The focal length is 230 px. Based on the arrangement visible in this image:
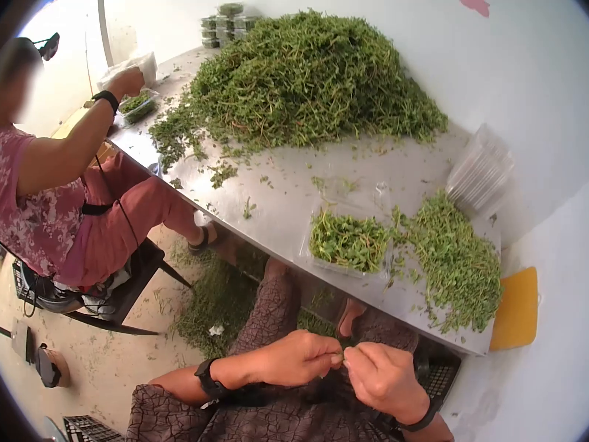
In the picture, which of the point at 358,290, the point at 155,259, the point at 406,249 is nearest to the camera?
the point at 358,290

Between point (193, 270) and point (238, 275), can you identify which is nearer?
point (238, 275)

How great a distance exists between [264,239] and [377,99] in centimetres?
47.6

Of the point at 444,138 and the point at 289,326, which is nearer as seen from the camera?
the point at 289,326

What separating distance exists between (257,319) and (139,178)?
0.564m

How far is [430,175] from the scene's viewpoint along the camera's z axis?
472 millimetres

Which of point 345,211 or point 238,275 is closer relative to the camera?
point 345,211

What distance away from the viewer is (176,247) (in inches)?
43.74

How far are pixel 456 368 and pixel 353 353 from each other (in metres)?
0.849

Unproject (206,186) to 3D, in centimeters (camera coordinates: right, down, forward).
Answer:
(-16.1, -6.2, 38.9)

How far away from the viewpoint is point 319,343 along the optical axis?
9.18 inches

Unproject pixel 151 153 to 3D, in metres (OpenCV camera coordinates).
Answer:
(-0.327, -0.151, 0.420)

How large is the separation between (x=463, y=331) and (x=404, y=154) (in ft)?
1.399

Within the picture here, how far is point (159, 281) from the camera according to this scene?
984 millimetres

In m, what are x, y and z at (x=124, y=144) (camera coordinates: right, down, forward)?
(-0.438, -0.192, 0.433)

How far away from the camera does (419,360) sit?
78.5cm

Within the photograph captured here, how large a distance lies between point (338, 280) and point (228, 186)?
0.247 metres

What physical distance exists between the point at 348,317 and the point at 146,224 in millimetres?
744

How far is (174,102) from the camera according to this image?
1.761 ft

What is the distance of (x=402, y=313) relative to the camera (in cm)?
31.0

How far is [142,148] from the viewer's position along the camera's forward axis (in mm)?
428

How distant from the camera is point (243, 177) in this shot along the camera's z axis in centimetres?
40.8

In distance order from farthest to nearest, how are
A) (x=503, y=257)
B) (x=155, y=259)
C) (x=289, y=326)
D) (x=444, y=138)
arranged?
(x=503, y=257), (x=155, y=259), (x=444, y=138), (x=289, y=326)
